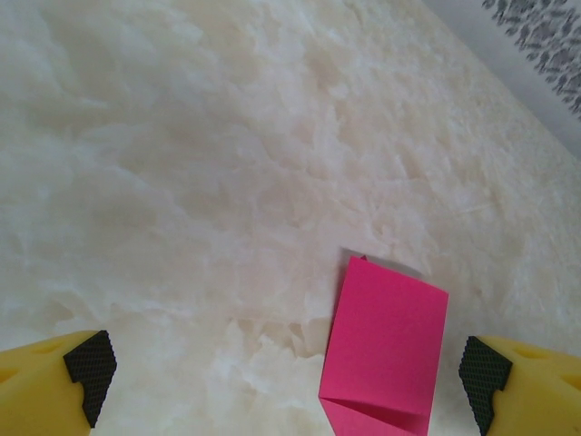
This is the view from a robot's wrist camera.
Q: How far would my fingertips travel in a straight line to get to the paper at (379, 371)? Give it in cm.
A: It measures 18.8 cm.
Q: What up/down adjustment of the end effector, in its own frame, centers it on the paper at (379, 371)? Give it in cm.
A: The gripper should go 13.5 cm down.
